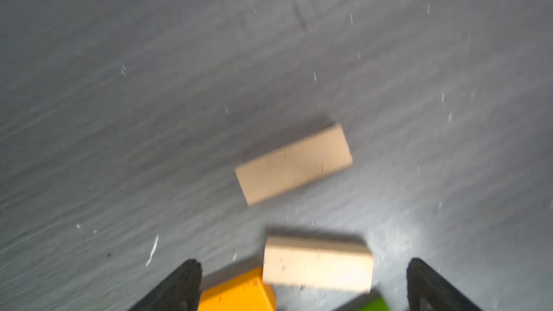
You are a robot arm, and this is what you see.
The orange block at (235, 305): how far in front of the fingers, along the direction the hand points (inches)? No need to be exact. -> I'd say 1 inch.
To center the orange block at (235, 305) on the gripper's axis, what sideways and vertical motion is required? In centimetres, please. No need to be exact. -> The gripper should go 4 centimetres left and 7 centimetres down.
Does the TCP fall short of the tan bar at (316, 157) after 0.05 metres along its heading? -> yes
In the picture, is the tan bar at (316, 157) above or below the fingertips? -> In the picture, the tan bar at (316, 157) is above the fingertips.
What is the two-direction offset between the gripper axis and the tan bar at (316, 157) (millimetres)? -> In the end effector's frame, pointing the fingers straight at the tan bar at (316, 157) calls for a shift of 12 millimetres right and 22 millimetres up.
